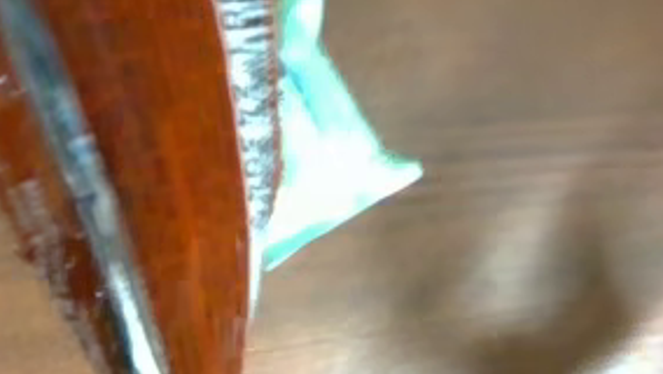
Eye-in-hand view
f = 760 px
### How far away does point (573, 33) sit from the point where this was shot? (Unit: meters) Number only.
0.426

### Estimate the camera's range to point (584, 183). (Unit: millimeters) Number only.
445

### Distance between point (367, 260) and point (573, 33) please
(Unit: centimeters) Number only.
16.3

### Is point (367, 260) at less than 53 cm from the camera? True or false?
true

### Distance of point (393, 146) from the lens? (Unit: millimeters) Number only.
398

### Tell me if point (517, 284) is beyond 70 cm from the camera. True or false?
false

